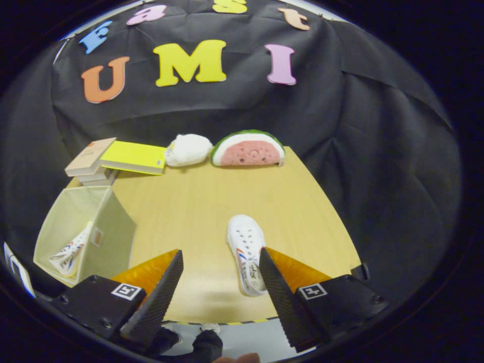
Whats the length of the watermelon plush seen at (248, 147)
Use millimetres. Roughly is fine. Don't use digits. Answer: two hundred seventy-one millimetres
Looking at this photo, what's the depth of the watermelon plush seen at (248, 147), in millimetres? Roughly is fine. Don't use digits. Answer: five hundred eighty-four millimetres
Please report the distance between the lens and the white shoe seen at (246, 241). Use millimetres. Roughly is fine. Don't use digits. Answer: three hundred twenty-three millimetres
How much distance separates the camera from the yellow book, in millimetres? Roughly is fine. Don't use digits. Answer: five hundred sixty-seven millimetres
